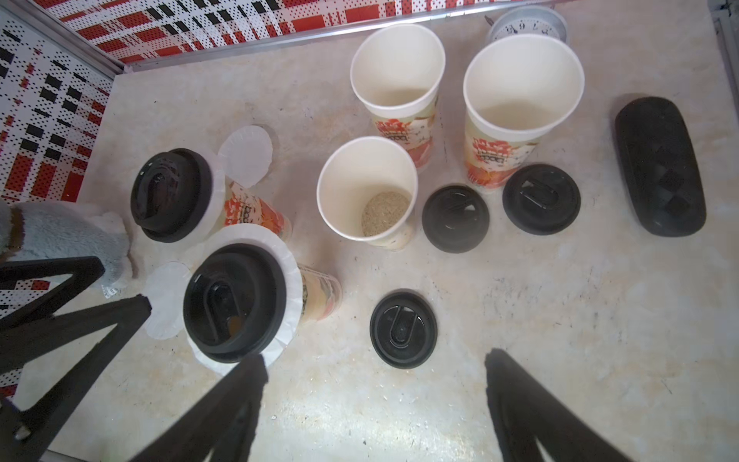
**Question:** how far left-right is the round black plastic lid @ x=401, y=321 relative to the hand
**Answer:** right: 3.7 cm

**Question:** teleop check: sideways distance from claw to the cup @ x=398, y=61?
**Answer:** right: 2.5 cm

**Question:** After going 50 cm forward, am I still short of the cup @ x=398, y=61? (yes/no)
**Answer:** no

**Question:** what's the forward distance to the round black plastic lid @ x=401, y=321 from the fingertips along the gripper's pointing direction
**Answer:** 18.8 cm

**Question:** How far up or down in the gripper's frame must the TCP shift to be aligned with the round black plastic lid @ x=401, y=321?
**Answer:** down: 16.5 cm

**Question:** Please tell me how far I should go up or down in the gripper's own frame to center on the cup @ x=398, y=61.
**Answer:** up: 11.1 cm

